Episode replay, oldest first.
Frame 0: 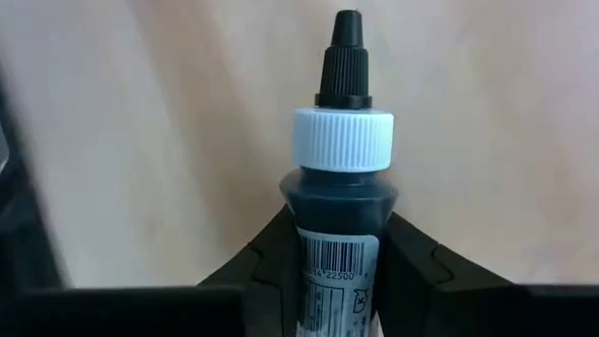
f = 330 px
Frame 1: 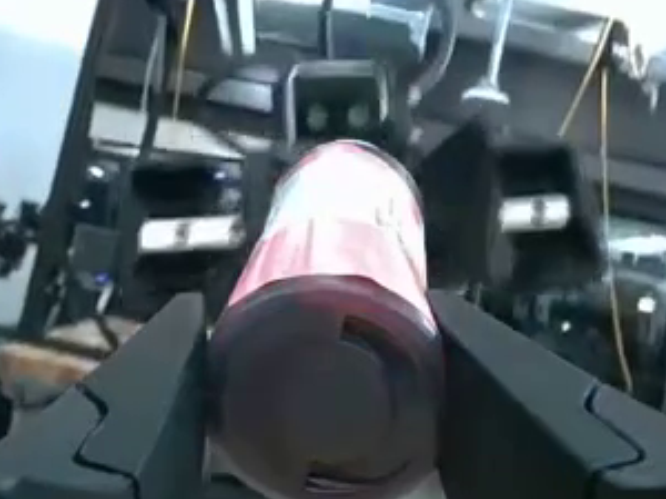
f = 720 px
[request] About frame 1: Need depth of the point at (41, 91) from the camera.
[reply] 3.464 m
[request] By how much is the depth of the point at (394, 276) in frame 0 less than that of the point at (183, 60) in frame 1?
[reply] 3.582 m
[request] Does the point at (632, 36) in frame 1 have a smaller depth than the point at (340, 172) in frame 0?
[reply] no
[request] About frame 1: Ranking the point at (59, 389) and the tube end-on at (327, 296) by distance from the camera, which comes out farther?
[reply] the point at (59, 389)
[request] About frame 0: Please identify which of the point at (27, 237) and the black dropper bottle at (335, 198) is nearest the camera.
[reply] the black dropper bottle at (335, 198)
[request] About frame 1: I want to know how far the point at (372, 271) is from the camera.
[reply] 0.096 m
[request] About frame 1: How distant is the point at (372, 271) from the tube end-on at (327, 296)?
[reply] 0.008 m
